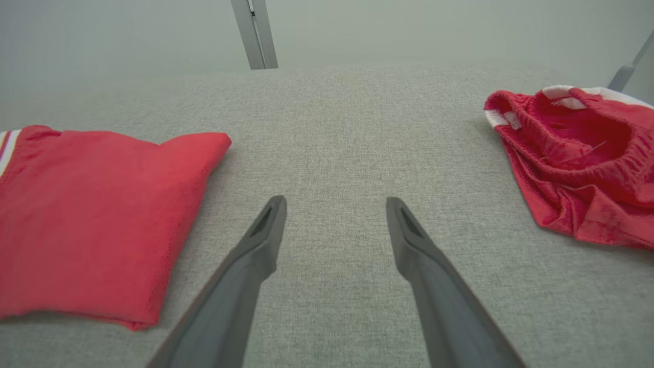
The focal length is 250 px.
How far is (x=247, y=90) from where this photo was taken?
310 millimetres

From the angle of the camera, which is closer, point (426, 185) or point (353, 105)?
point (426, 185)

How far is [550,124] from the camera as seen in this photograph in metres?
0.195

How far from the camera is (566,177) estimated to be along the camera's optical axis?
0.492ft

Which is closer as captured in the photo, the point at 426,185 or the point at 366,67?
the point at 426,185

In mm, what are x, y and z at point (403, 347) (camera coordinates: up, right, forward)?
(-79, 37, 119)

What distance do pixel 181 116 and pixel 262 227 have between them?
0.248 metres

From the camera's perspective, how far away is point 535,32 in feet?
1.917

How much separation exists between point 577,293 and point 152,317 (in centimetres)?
22.4

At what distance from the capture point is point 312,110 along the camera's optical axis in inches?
10.37

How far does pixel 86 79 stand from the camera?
0.701 metres

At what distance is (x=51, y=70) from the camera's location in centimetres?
68.5

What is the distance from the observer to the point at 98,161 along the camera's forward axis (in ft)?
0.618

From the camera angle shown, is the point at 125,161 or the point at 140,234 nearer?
the point at 140,234

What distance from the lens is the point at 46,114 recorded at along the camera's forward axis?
0.337 meters

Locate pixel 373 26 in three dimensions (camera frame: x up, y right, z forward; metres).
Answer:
(0.373, 0.113, 0.598)

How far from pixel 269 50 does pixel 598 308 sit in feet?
2.375

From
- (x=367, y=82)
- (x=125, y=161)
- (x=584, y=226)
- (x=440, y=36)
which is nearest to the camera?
(x=584, y=226)

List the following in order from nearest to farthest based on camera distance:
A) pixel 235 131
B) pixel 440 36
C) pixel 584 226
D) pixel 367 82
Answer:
pixel 584 226 → pixel 235 131 → pixel 367 82 → pixel 440 36

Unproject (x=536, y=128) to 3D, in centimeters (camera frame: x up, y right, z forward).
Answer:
(3.8, 14.6, 17.1)

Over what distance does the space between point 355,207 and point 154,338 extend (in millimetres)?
136

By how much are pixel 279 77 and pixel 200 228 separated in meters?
0.242

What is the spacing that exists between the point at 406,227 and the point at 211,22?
723mm
